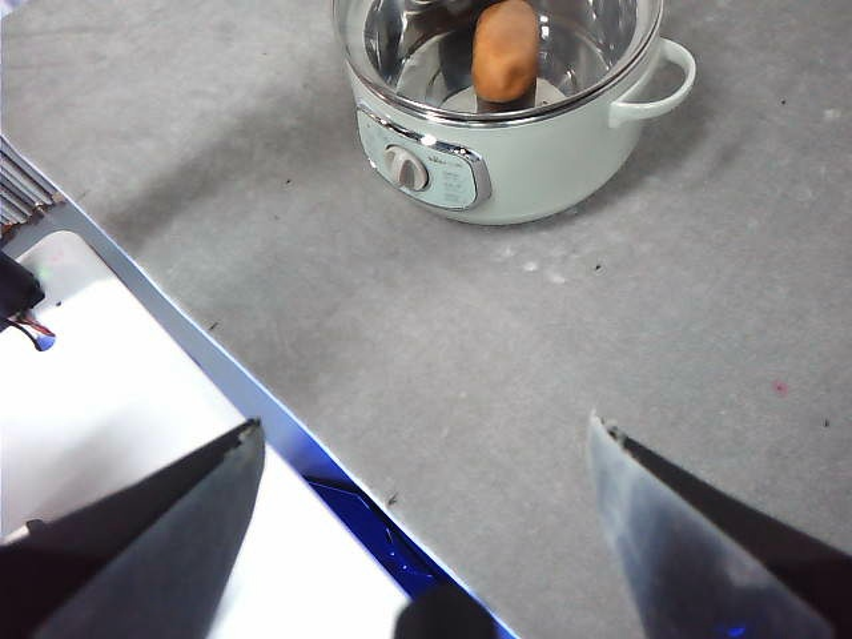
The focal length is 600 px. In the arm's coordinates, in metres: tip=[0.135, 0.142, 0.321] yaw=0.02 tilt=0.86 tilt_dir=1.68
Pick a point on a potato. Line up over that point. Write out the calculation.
Potato: pixel (506, 51)
Going straight down, the gripper lands at: (478, 568)
Gap right in the picture ≈ 0.035 m
Gap up in the picture ≈ 0.364 m
Picture right, in the arm's axes = (cos(yaw), sin(yaw)) = (cos(0.02), sin(0.02)) = (1.000, 0.020)
Picture up, in the arm's axes = (-sin(yaw), cos(yaw)) = (-0.020, 1.000)
Move = gap right · picture right + gap up · picture up = 0.035 · (1.000, 0.020) + 0.364 · (-0.020, 1.000) = (0.028, 0.365) m
New position = tip + move = (0.135, 0.142) + (0.028, 0.365) = (0.163, 0.507) m
Length of the move = √(0.028² + 0.365²) = 0.366 m
Lined up before moving (within 0.02 m)? 0.366 ≥ 0.02, so no
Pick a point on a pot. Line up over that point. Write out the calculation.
Pot: pixel (533, 160)
Going straight down, the gripper lands at: (478, 568)
Gap right in the picture ≈ 0.049 m
Gap up in the picture ≈ 0.258 m
Picture right, in the arm's axes = (cos(yaw), sin(yaw)) = (cos(0.02), sin(0.02)) = (1.000, 0.020)
Picture up, in the arm's axes = (-sin(yaw), cos(yaw)) = (-0.020, 1.000)
Move = gap right · picture right + gap up · picture up = 0.049 · (1.000, 0.020) + 0.258 · (-0.020, 1.000) = (0.044, 0.259) m
New position = tip + move = (0.135, 0.142) + (0.044, 0.259) = (0.179, 0.401) m
Length of the move = √(0.044² + 0.259²) = 0.263 m
Lined up before moving (within 0.02 m)? 0.263 ≥ 0.02, so no
